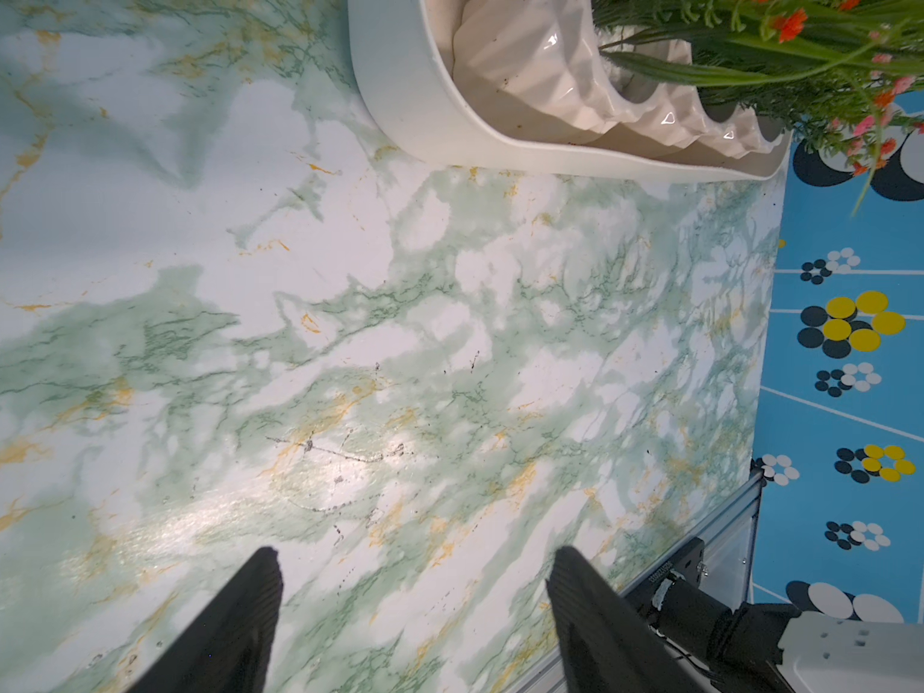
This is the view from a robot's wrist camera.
### How far ahead, along the approach direction, is the potted gypsophila from the gripper fingers?
16.1 cm

### vertical distance from gripper axis to the potted gypsophila (tool frame)?
11.1 cm up

### On which side, left or right, of the fingers is the potted gypsophila?
right

